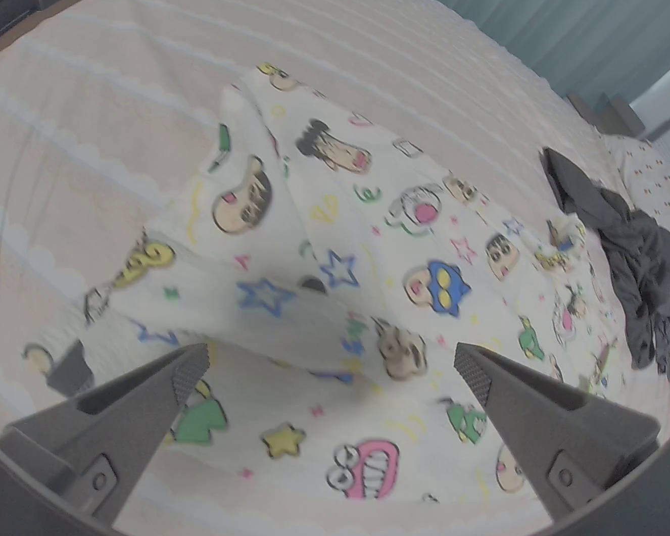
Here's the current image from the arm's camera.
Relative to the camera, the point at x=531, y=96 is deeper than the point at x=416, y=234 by 32.4 centimeters.
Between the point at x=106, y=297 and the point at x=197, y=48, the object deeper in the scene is the point at x=197, y=48.
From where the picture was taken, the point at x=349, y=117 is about 20.9 centimeters away.
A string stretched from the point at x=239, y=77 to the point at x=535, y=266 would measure 35.5 centimeters.
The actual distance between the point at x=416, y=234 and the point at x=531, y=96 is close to 72.8 centimeters.
